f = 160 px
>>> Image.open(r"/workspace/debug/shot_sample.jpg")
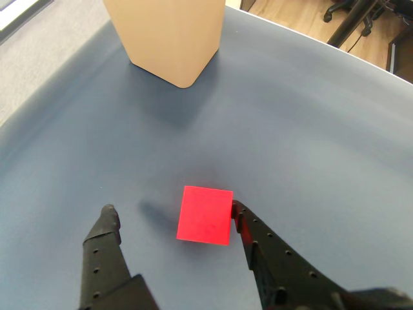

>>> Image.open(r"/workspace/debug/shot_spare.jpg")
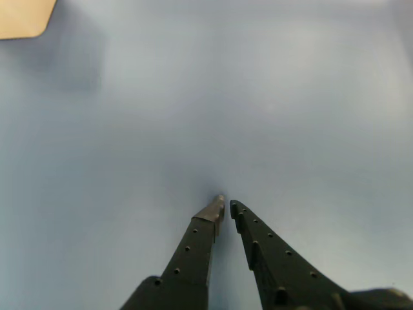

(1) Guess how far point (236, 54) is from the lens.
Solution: That's 15.2 cm.
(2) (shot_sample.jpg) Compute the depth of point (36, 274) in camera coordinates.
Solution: Roughly 13.8 cm from the viewpoint.
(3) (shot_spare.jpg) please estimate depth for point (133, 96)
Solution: I'd say 15.1 cm.
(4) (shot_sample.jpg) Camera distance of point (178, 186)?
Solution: 15.8 cm or so.
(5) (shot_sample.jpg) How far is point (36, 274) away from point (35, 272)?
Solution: I'd say 0.2 cm.
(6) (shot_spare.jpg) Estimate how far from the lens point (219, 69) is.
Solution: The depth is 15.0 cm.
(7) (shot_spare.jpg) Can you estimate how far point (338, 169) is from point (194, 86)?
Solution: Around 14.3 cm.
